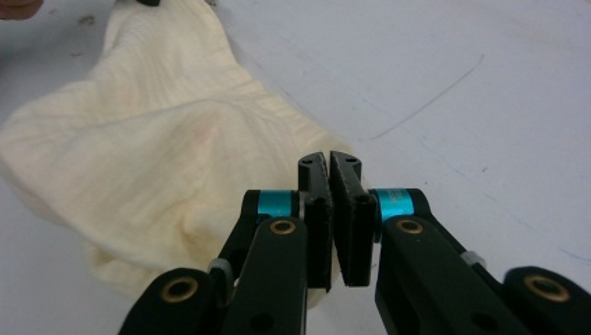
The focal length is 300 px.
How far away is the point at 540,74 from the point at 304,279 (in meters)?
0.237

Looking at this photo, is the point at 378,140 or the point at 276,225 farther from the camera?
the point at 378,140

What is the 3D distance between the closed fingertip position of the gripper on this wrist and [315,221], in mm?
33

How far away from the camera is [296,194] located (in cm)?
8.9

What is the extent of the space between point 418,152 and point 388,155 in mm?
18

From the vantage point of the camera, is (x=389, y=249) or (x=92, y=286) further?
(x=92, y=286)

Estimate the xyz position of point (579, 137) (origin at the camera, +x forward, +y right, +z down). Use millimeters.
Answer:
(177, 168, -18)

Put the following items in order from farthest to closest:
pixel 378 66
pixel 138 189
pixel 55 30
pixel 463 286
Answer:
pixel 55 30, pixel 378 66, pixel 138 189, pixel 463 286

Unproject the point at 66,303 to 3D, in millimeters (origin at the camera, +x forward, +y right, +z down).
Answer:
(153, -117, 69)

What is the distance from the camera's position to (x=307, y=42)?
0.791 ft

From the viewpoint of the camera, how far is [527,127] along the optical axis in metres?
0.183

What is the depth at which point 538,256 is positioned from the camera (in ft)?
0.475

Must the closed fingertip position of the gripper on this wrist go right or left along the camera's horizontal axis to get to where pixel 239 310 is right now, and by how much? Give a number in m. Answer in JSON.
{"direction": "left", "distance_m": 0.018}

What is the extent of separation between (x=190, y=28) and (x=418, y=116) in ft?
0.627

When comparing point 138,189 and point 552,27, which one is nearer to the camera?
point 138,189

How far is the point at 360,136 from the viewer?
0.191 metres

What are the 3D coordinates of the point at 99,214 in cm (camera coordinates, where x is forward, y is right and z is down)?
(15.5, -10.0, 2.4)

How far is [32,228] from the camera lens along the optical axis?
0.589ft

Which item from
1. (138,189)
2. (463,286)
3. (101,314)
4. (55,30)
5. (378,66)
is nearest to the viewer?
(463,286)

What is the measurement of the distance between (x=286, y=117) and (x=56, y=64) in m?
0.223

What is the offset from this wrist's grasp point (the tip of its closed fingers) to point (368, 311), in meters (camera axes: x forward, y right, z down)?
(0.027, 0.025, 0.058)

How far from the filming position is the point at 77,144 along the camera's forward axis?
0.555 feet

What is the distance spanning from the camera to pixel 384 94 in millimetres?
206

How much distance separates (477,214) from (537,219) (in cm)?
2.9

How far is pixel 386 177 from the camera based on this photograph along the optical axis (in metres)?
0.174

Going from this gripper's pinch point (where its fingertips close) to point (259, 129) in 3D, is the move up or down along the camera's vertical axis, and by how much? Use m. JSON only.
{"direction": "up", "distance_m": 0.033}

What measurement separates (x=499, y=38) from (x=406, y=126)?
0.380ft
